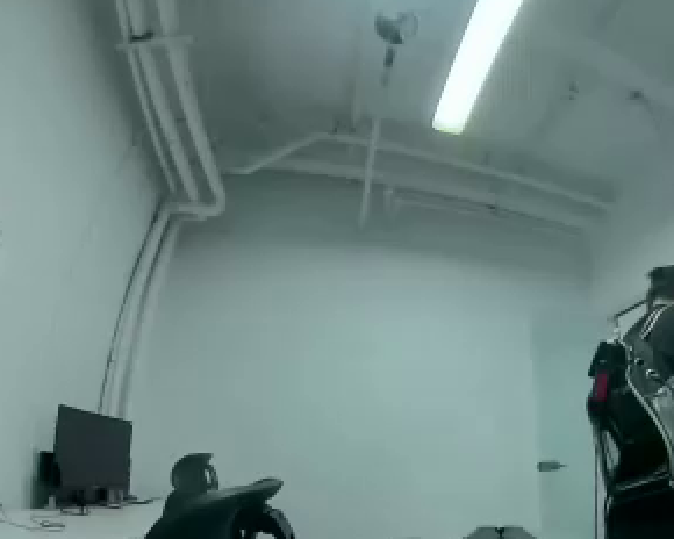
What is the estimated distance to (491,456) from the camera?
2283 mm

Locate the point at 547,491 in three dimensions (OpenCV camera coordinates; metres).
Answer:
(1.541, 1.749, 2.037)

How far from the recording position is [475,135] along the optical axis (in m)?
2.997

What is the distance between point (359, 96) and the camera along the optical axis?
2.867 m

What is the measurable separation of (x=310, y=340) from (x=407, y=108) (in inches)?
80.09

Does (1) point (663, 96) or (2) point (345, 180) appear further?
(2) point (345, 180)

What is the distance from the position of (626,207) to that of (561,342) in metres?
1.578

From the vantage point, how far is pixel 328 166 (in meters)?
3.250

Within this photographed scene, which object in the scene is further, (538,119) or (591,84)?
(538,119)

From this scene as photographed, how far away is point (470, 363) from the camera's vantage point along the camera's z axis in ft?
8.751

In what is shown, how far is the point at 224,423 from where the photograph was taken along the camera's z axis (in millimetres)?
2511

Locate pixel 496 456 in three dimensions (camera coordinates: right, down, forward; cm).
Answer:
(115.8, 146.1, 228.2)

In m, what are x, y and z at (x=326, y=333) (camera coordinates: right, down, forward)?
(-0.092, 0.488, 2.827)

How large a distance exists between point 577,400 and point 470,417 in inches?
40.71

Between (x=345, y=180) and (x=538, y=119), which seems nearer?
(x=538, y=119)

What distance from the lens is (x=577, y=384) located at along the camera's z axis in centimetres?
245.5

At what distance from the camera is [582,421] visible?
7.483 ft

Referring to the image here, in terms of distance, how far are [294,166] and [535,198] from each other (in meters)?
2.317

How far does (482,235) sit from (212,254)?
2.409 metres

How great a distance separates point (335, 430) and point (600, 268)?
3.007 m

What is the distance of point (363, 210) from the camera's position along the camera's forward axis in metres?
3.039
